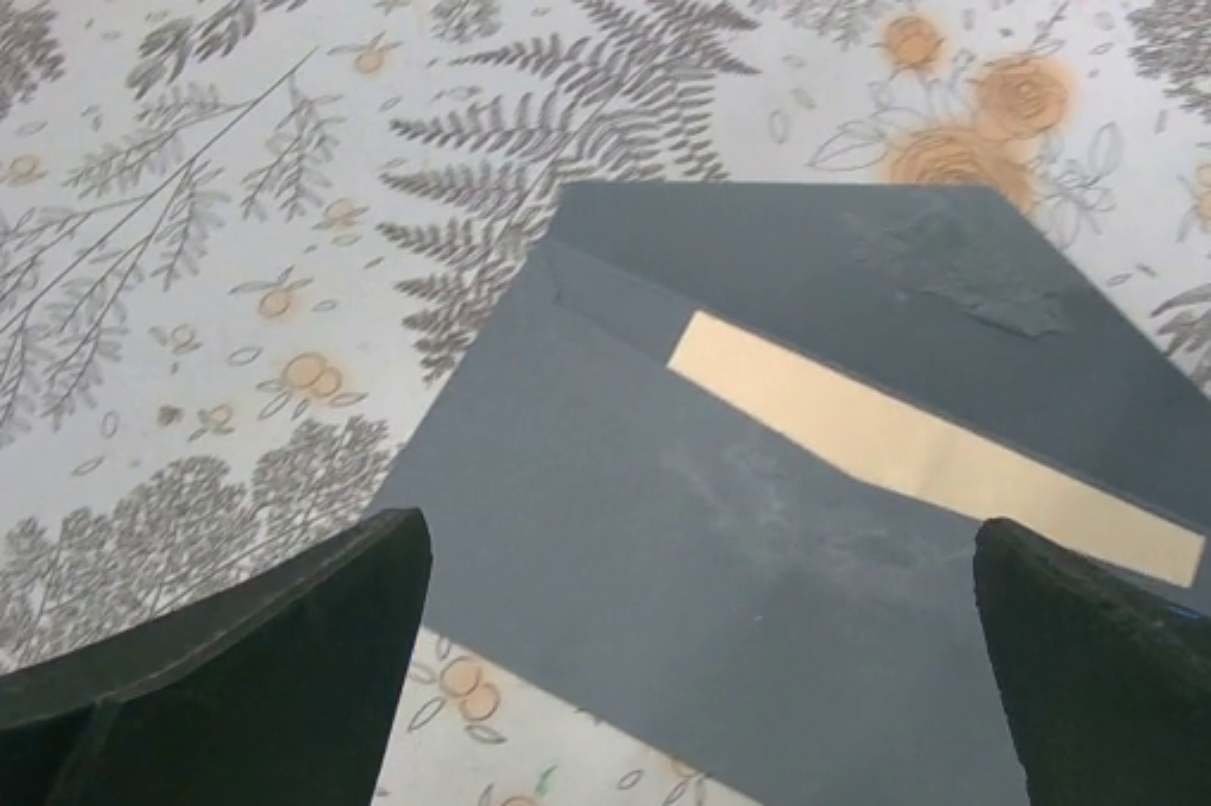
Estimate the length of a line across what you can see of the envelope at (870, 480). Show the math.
Actual size ≈ 16.0 cm
Opposite edges: (711, 770), (1018, 214)
Size in pixels = sqrt((1018 - 711)^2 + (770 - 214)^2) = 635 px
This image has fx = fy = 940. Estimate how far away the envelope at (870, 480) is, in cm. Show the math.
Distance = focal length * actual size / size in pixels = 940 * 16.0 / 635 = 23.7 cm
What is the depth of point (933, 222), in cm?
25.1
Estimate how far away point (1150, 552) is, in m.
0.235
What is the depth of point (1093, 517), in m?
0.239
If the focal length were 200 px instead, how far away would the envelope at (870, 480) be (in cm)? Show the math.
Distance = focal length * actual size / size in pixels = 200 * 16.0 / 635 = 5.0 cm
